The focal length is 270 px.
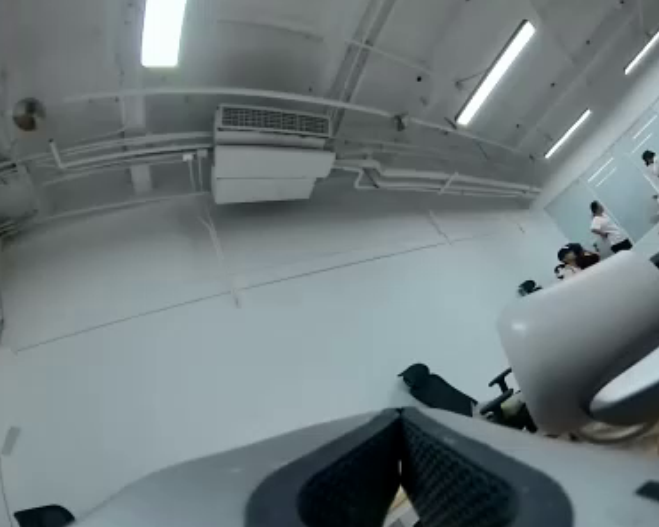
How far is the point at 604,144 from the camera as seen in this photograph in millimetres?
3257

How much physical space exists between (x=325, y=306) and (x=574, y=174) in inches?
223.40

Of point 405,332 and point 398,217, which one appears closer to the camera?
point 405,332

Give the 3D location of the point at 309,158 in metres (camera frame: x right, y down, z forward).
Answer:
(-0.171, -0.827, 2.096)

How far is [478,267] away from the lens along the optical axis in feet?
9.754

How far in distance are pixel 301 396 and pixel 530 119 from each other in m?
5.517

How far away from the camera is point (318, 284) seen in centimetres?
216.4

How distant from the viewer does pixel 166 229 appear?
2.037m

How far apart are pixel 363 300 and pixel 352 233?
74.0cm

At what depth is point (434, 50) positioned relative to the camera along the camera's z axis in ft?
7.453

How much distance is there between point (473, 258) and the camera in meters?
3.037

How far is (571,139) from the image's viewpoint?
3775 millimetres

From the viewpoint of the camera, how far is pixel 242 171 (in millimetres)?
1954

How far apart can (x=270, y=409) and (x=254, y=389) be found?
6.12 inches

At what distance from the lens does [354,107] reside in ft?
6.383

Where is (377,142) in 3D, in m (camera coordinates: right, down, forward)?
(0.455, -1.248, 2.613)

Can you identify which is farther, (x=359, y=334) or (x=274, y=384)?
(x=359, y=334)

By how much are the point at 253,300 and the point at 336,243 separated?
3.049 feet

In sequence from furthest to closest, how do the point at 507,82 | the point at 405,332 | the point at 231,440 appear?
the point at 507,82, the point at 405,332, the point at 231,440

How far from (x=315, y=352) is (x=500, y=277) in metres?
2.618

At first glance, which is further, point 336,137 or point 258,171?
point 336,137

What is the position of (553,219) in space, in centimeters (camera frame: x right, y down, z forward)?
(474.8, -105.8, 450.1)

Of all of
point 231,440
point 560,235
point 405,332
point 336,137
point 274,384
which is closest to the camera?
point 231,440
